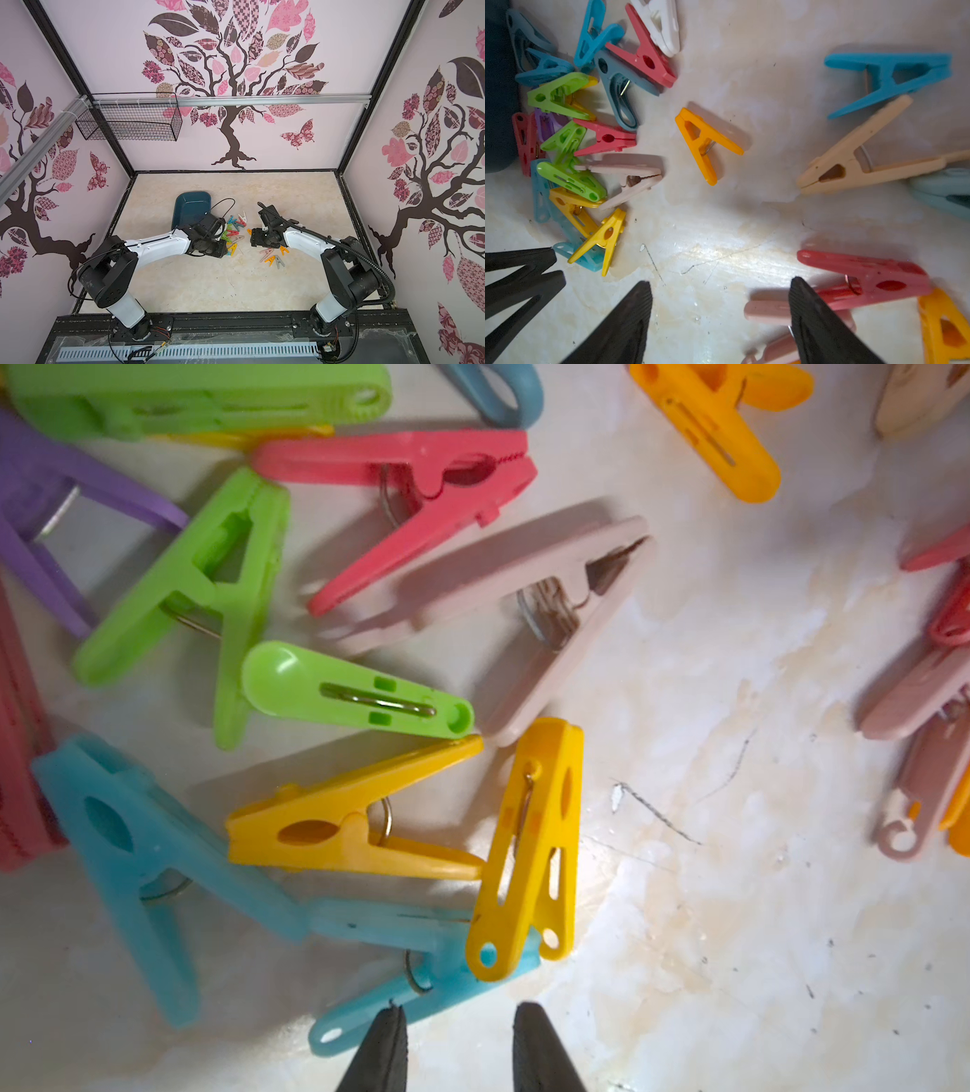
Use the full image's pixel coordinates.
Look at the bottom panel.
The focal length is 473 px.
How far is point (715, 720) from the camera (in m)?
0.135
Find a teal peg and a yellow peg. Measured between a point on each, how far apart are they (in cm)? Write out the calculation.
Teal peg: at (417, 1000), depth ~ 11.3 cm
Yellow peg: at (532, 848), depth ~ 10.3 cm
Gap in the image plane ~ 4.4 cm
Depth gap = 11.3 - 10.3 = 1.0 cm
Distance = sqrt(gap in the image plane**2 + depth gap**2) = sqrt(4.4**2 + 1.0**2) = 4.5 cm
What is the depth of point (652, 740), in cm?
13.0
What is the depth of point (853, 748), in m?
0.154
